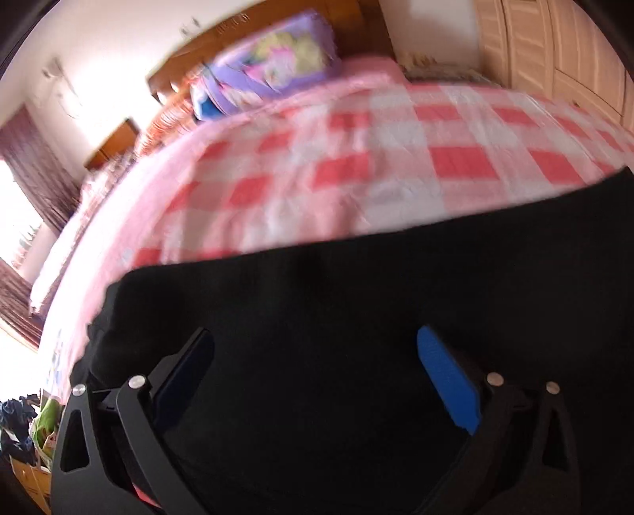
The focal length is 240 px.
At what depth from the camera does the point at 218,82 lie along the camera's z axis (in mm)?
802

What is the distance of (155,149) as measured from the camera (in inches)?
45.49

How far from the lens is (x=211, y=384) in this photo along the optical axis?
5.08 inches

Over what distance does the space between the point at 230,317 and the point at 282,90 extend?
0.983m

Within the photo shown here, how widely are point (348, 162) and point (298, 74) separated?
0.814 meters

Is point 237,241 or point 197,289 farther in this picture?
point 237,241

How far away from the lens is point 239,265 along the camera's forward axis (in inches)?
6.57

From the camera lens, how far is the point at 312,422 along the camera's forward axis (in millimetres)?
102

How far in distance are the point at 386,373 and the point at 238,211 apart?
212mm

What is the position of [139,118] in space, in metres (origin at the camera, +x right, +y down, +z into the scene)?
(-1.706, -1.383, 1.597)

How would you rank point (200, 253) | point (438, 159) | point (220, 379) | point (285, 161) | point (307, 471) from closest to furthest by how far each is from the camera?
point (307, 471) < point (220, 379) < point (438, 159) < point (200, 253) < point (285, 161)

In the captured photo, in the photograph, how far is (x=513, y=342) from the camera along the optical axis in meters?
0.088

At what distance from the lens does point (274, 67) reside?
0.730 metres

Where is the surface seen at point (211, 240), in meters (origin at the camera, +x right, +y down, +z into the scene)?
(-0.106, -0.021, 0.233)

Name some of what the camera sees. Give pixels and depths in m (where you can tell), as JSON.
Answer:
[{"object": "pink checked sheet", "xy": [356, 166], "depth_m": 0.218}, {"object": "bright window", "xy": [23, 206]}, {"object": "black pants", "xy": [356, 317], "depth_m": 0.126}]

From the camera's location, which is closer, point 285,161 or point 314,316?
point 314,316

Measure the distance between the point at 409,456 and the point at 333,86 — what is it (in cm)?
98.8

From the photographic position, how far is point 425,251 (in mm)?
132
